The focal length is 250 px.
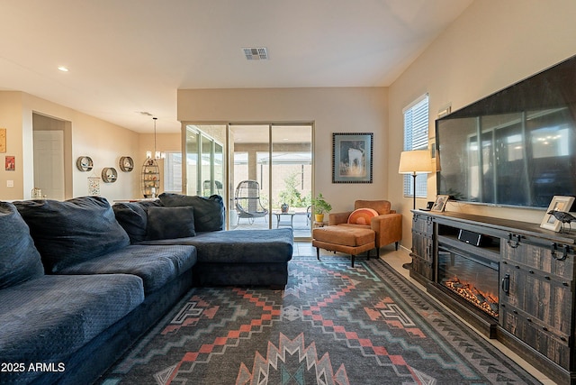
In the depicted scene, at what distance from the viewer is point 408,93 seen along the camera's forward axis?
391cm

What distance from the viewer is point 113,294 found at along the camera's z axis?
1386 millimetres

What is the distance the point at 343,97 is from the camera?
466cm

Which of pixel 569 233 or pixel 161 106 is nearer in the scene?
pixel 569 233

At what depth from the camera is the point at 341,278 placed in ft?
9.40

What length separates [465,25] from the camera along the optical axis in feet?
8.52

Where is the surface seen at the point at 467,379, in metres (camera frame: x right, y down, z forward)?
(0.95, 0.99, 1.35)

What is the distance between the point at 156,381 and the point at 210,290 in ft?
3.80

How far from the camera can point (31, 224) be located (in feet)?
5.71

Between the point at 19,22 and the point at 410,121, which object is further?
the point at 410,121

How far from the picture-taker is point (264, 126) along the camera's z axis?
487 centimetres

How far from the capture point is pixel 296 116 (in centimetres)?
470

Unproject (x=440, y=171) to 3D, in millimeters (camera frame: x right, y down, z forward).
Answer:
(1667, -226, 2779)

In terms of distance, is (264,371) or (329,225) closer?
(264,371)

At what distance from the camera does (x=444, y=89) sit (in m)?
3.00

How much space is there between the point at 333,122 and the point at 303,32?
1946mm

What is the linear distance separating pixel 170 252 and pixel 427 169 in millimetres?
2854

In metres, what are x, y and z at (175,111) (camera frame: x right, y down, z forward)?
(-2.64, -1.91, 5.99)

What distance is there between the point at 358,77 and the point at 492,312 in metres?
3.67

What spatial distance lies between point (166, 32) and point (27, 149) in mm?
4027

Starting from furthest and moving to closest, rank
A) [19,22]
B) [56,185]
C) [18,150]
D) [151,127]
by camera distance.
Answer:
1. [151,127]
2. [56,185]
3. [18,150]
4. [19,22]

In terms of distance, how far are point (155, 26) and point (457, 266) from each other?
3.88 meters

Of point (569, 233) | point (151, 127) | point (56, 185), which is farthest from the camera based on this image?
point (151, 127)
